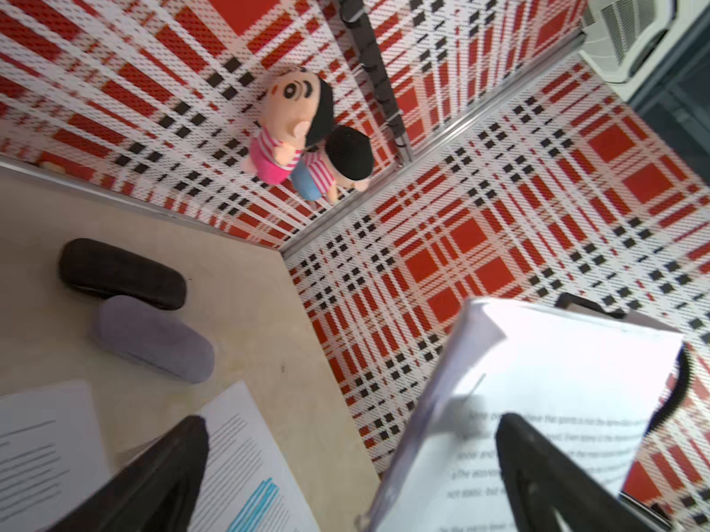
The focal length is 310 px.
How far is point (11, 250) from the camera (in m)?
0.33
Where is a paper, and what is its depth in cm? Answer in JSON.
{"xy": [8, 461], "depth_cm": 24.9}
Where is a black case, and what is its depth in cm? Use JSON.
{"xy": [99, 268], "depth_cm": 36.5}
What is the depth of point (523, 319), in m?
0.09
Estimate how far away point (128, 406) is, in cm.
34.7
